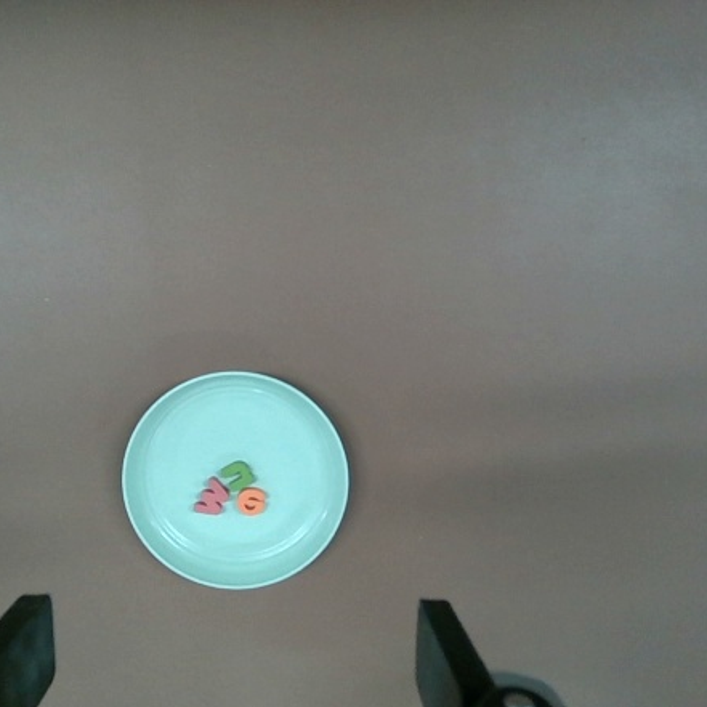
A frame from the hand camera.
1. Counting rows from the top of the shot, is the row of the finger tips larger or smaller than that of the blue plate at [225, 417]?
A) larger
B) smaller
A)
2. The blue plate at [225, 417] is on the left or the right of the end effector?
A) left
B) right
A)
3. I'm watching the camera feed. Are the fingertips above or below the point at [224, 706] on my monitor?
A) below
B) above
B)
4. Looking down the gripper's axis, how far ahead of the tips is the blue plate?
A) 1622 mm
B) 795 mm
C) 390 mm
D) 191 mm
C)
